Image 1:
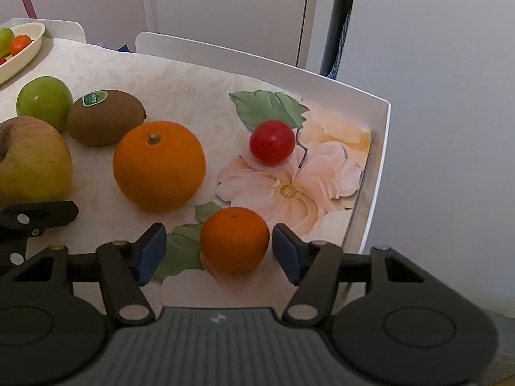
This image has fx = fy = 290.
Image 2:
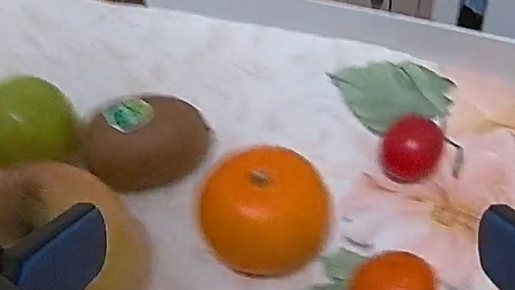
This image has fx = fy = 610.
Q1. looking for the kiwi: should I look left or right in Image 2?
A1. left

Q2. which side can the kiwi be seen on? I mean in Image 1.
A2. left

